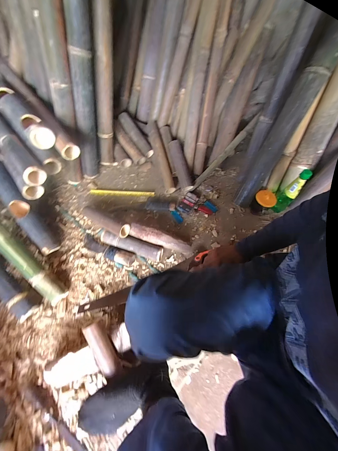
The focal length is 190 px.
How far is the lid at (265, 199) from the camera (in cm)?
75.5
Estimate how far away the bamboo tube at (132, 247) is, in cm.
73.1
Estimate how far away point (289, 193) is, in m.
0.705
